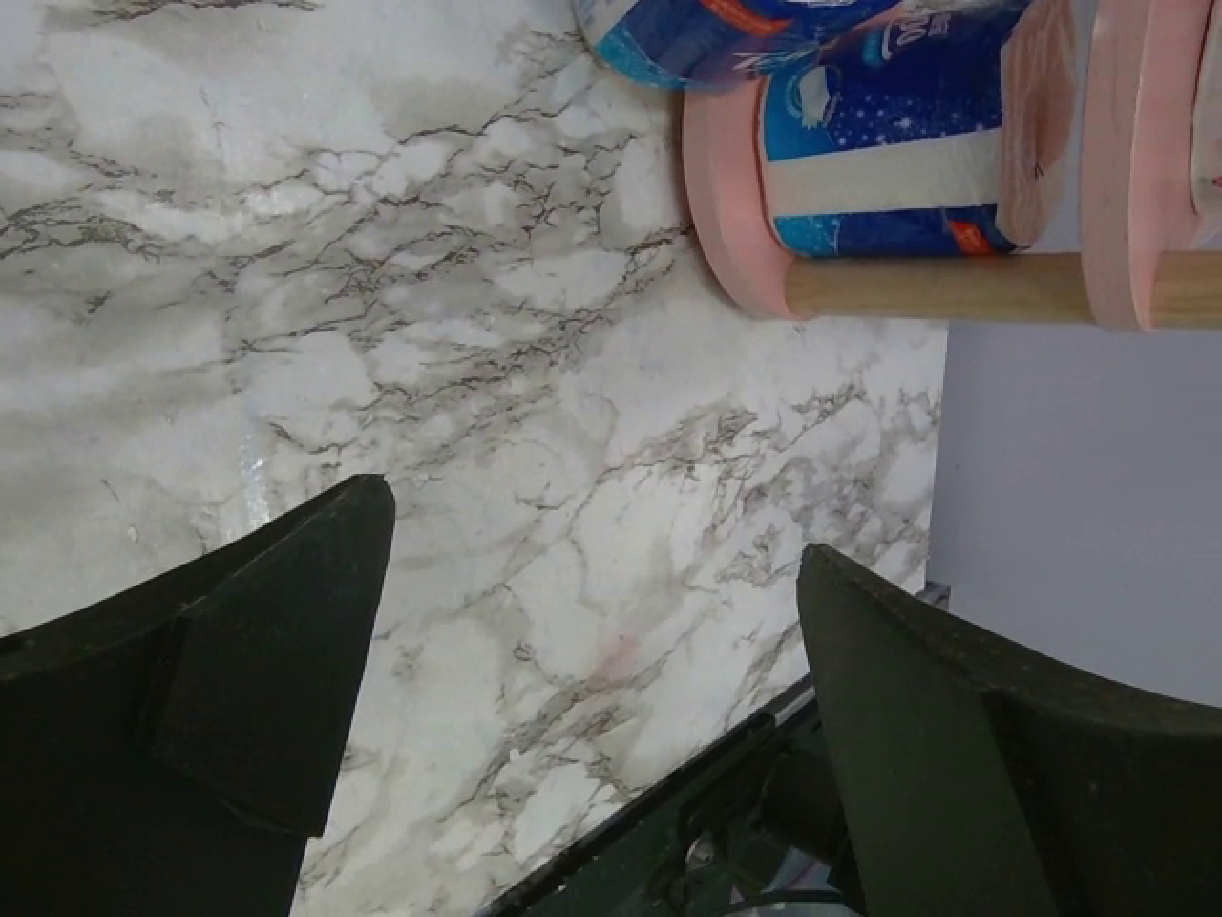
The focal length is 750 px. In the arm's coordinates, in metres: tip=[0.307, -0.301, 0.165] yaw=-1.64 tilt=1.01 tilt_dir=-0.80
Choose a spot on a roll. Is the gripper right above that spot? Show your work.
Roll: pixel (919, 138)
Going straight down, the gripper lands at: (271, 466)
Gap right in the image ≈ 0.224 m
Gap up in the image ≈ 0.122 m
Image right, in the arm's axes = (cos(yaw), sin(yaw)) = (cos(-1.64), sin(-1.64)) = (-0.069, -0.998)
Image up, in the arm's axes = (-sin(yaw), cos(yaw)) = (0.998, -0.069)
Move = gap right · image right + gap up · image up = 0.224 · (-0.069, -0.998) + 0.122 · (0.998, -0.069) = (0.106, -0.232) m
Goal = tip + move = (0.307, -0.301) + (0.106, -0.232) = (0.413, -0.533) m
Distance to move = √(0.106² + (-0.232)²) = 0.255 m
Lined up (within 0.02 m)? 0.255 ≥ 0.02, so no
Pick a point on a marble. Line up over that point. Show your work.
Marble: pixel (325, 239)
Going straight down, the gripper lands at: (271, 466)
Gap right in the image ≈ 0.023 m
Gap up in the image ≈ 0.075 m
Image right, in the arm's axes = (cos(yaw), sin(yaw)) = (cos(-1.64), sin(-1.64)) = (-0.069, -0.998)
Image up, in the arm's axes = (-sin(yaw), cos(yaw)) = (0.998, -0.069)
Move = gap right · image right + gap up · image up = 0.023 · (-0.069, -0.998) + 0.075 · (0.998, -0.069) = (0.073, -0.028) m
Goal = tip + move = (0.307, -0.301) + (0.073, -0.028) = (0.380, -0.329) m
Distance to move = √(0.073² + (-0.028)²) = 0.078 m
Lined up already (within 0.02 m)? 0.078 ≥ 0.02, so no
